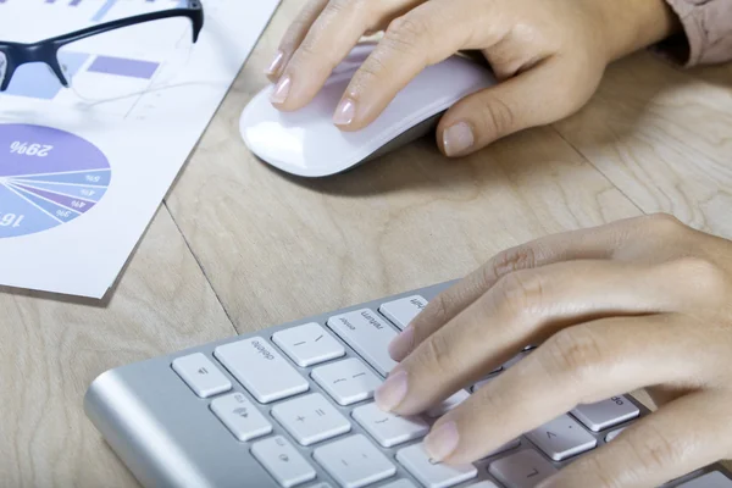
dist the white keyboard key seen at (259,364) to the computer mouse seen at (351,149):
13 centimetres
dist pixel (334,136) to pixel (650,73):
16 centimetres
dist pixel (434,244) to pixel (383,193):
4 centimetres
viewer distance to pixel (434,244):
48 centimetres
